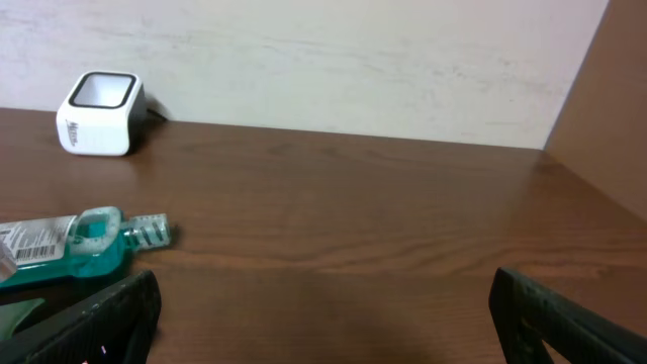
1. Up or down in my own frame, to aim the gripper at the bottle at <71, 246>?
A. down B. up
A. down
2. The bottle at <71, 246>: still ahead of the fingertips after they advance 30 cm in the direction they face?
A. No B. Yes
A. No
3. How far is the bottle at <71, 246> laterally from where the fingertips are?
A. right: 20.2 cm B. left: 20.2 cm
B. left: 20.2 cm
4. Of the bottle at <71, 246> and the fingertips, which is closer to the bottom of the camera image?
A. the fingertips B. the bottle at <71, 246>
A. the fingertips
